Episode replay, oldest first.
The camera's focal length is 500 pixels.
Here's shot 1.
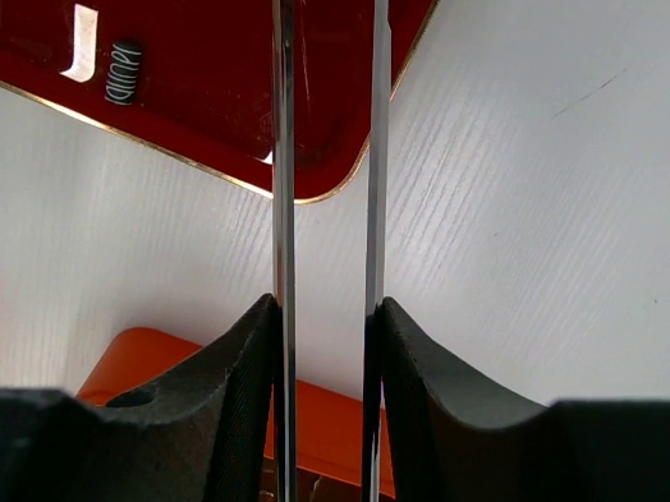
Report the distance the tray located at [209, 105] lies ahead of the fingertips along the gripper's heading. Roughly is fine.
0.11 m
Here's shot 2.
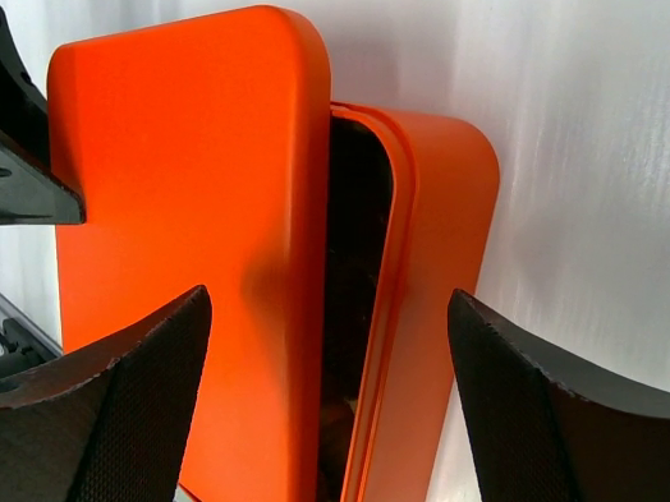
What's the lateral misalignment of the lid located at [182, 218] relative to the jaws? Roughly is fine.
0.05 m to the left
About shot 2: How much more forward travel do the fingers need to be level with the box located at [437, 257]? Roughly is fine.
0.01 m
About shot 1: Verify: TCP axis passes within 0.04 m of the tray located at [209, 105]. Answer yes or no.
No
